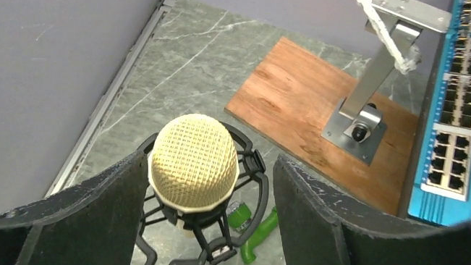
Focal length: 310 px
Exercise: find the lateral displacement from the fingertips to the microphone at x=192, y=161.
I'd say 0.8 cm to the left.
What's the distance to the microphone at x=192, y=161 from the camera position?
About 14.8 cm from the camera.
